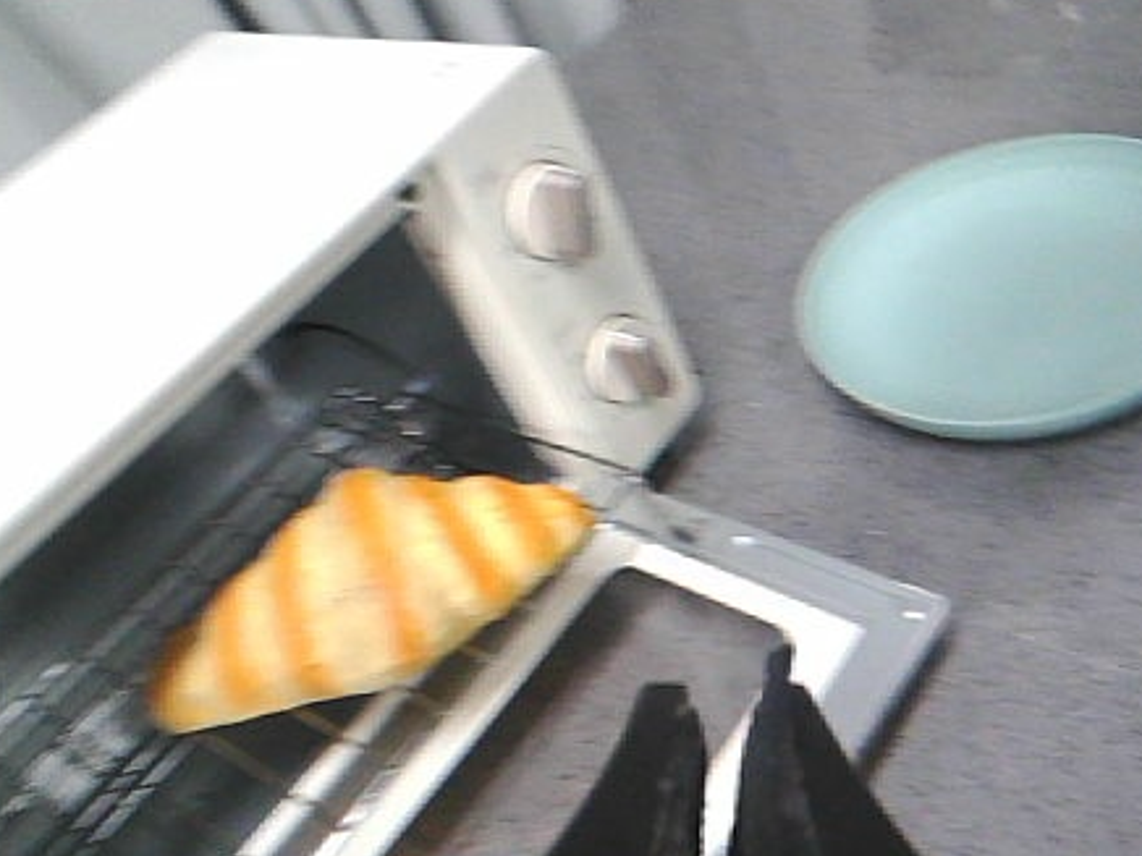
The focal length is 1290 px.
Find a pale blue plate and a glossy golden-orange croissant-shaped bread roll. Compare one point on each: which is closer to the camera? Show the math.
Pale blue plate: pixel (1030, 286), depth ≈ 59.0 cm
Glossy golden-orange croissant-shaped bread roll: pixel (381, 579), depth ≈ 41.2 cm
Depths: 41.2 < 59.0
Closer to the camera: glossy golden-orange croissant-shaped bread roll
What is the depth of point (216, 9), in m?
0.75
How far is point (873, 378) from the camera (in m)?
0.57
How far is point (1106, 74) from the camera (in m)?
0.71
